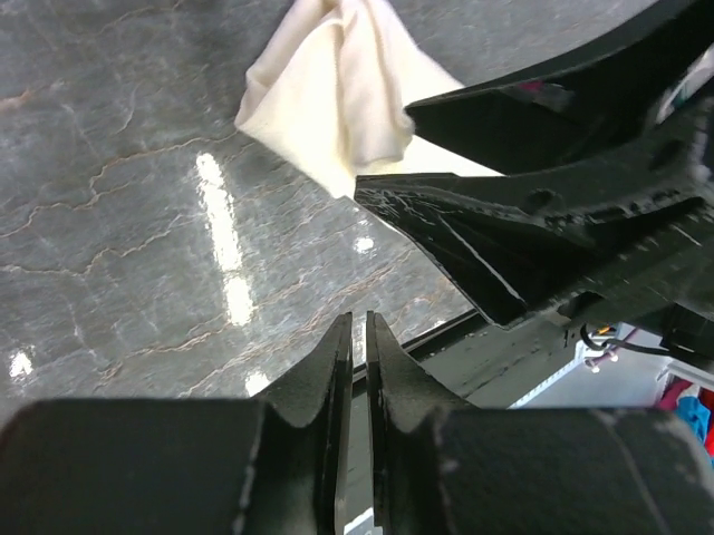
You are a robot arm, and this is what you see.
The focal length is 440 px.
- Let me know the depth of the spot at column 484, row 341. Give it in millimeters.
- 382mm
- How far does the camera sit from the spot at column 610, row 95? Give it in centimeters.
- 14.2cm
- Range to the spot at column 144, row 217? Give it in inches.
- 7.5in
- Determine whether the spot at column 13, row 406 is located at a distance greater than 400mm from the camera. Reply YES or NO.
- NO
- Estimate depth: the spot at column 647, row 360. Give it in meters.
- 0.671m
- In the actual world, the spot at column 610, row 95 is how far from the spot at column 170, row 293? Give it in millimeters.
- 197mm
